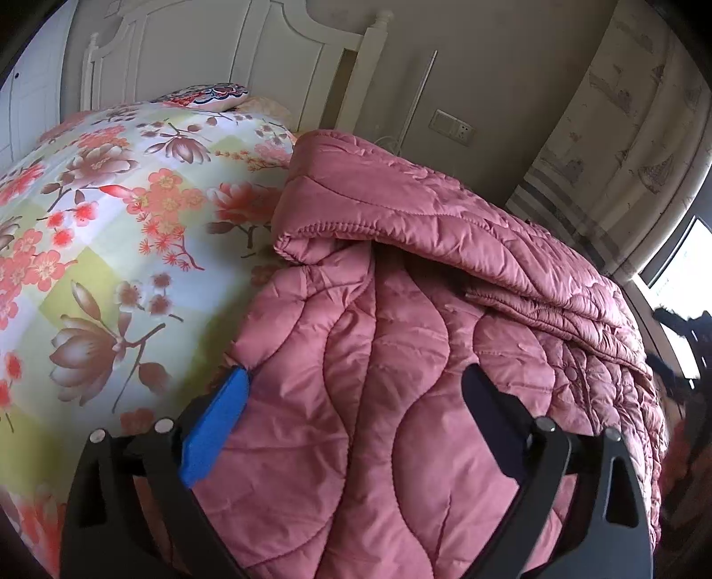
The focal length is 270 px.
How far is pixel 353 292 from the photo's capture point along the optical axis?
0.158 metres

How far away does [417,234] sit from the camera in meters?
0.147

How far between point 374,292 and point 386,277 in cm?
1.8

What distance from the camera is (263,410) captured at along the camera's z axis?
0.336 ft

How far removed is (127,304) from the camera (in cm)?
12.6

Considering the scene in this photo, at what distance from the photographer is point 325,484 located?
0.296ft

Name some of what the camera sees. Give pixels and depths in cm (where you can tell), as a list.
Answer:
- floral bedspread (111, 214)
- beige wall switch plate (452, 128): 87.8 cm
- pink quilted padded jacket (401, 321): 15.7 cm
- white wooden headboard (276, 58)
- pale printed curtain (623, 134)
- pink quilt (312, 236): 14.4 cm

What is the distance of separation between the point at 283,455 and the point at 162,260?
0.150 m

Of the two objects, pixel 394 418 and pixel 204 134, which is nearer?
pixel 394 418

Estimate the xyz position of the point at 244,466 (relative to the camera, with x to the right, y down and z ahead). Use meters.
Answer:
(-0.044, 0.069, 0.087)

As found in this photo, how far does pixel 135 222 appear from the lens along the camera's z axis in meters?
0.150

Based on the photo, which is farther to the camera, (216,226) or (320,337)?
(216,226)

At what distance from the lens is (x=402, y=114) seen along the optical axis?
0.854 m

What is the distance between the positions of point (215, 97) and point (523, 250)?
84.3cm

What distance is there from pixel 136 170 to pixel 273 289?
18.2cm

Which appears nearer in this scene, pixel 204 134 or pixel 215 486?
pixel 215 486

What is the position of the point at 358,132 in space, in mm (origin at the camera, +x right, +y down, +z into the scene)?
(13, -615, 910)

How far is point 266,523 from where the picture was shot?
75mm
